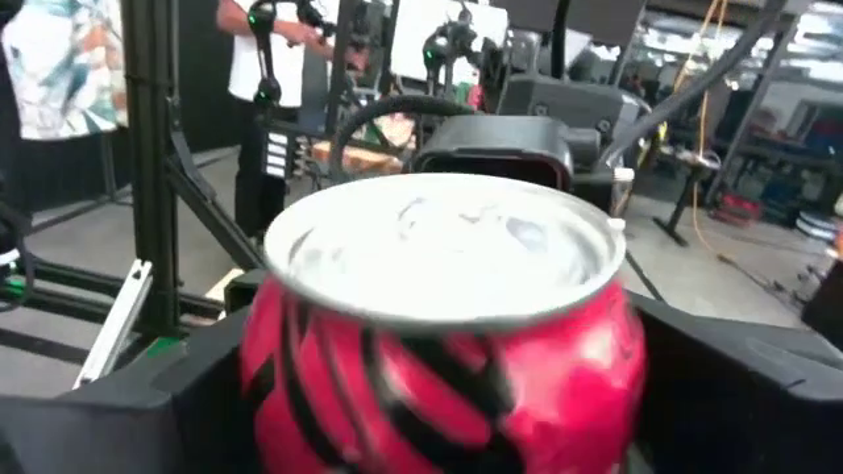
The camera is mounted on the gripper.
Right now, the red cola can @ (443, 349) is 0.057 metres from the gripper tips.
